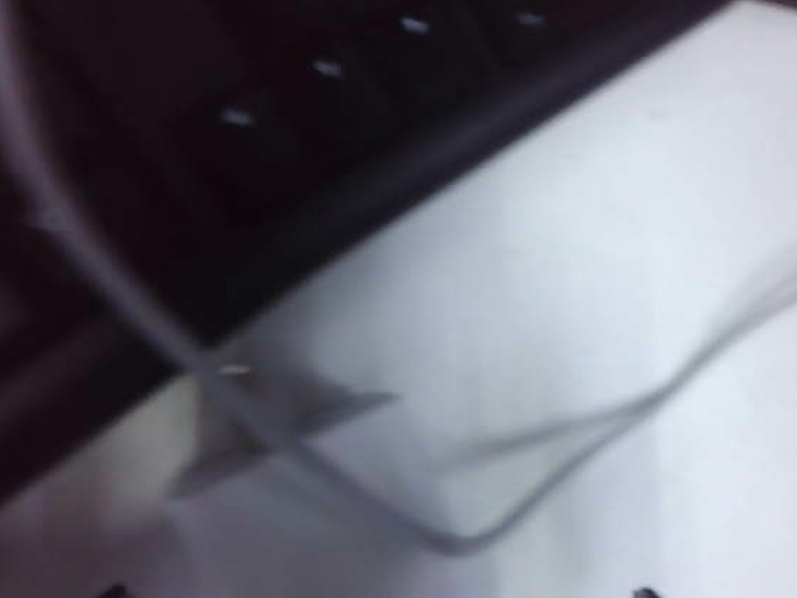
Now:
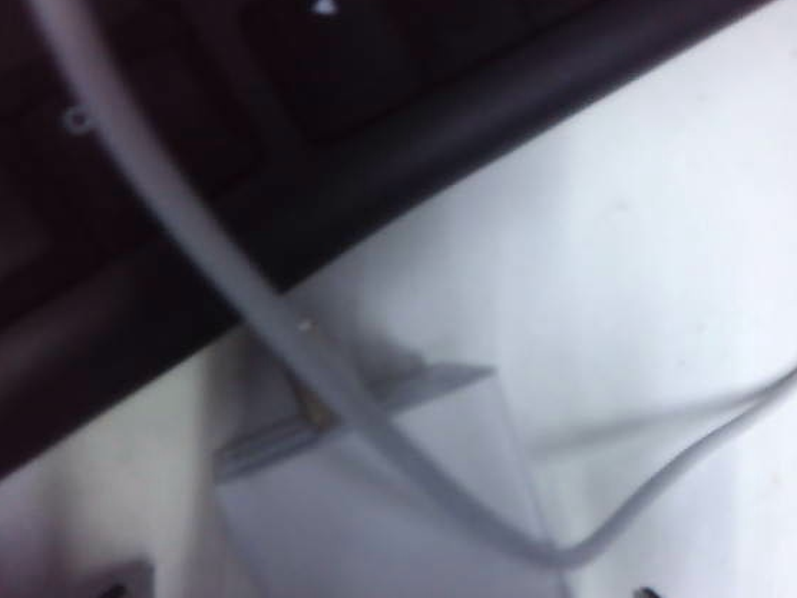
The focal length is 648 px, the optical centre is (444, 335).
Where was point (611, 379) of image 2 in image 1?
[512, 397]
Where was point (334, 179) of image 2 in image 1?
[256, 253]
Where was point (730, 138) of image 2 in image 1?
[603, 190]
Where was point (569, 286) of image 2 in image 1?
[471, 321]
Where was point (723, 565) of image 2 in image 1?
[620, 551]
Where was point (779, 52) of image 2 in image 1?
[641, 116]
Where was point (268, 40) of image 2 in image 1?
[198, 151]
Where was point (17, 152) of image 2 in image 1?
[3, 249]
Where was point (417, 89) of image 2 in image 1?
[320, 179]
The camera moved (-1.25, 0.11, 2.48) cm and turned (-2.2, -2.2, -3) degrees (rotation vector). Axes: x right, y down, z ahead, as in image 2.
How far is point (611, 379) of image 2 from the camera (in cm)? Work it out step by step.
Same point in image 1: (512, 397)
Lens distortion: small
Without the rotation = (512, 397) rotated by (2.2, 2.2, 3) degrees = (534, 376)
Shift in x = 534 - 611 = -77 px
Pixels from centre = 534 - 444 = 90 px
Depth = (focal length * move right - pixels from centre * move ahead) / shift = (648 * (-1.25) - 90 * 2.48) / (-77) = (-810 - 223.2) / (-77) = -1033.2 / (-77) = 13.4 cm
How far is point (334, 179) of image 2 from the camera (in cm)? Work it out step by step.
Same point in image 1: (256, 253)
Lens distortion: small
Without the rotation = (256, 253) rotated by (2.2, 2.2, 3) degrees = (287, 219)
Shift in x = 287 - 334 = -47 px
Pixels from centre = 287 - 444 = -157 px
Depth = (focal length * move right - pixels from centre * move ahead) / shift = (648 * (-1.25) - (-157) * 2.48) / (-47) = (-810 - (-389.36)) / (-47) = -420.64 / (-47) = 8.9 cm
